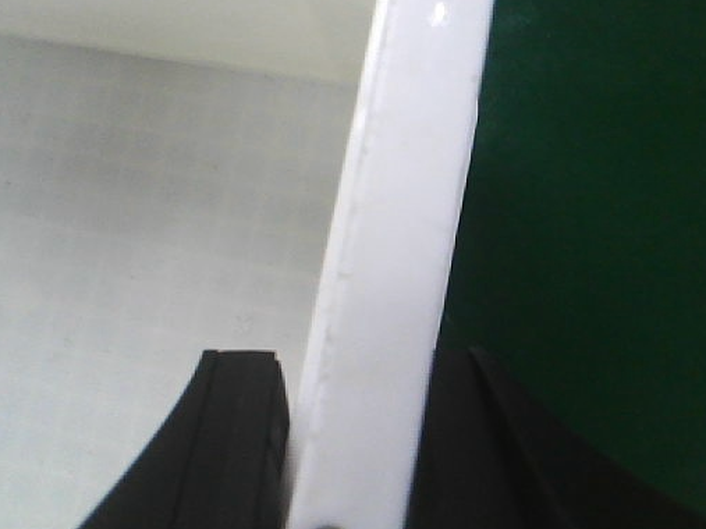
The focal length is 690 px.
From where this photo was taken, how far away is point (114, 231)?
328 mm
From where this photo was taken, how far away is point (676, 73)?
352 mm
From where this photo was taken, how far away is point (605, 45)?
355 mm
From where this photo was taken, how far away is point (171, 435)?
96 mm
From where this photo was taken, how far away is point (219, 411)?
101 mm
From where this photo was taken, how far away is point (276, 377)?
111 mm
